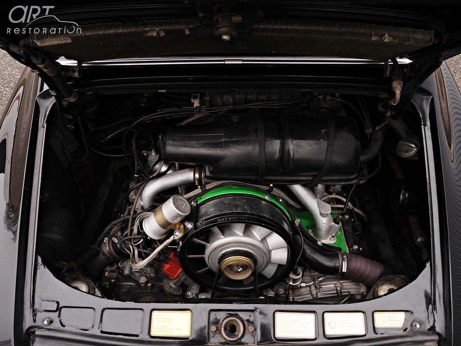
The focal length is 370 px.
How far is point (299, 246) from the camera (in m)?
0.920
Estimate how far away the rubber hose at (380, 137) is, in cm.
103.2
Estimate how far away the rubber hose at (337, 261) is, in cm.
98.1
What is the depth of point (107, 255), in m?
0.941
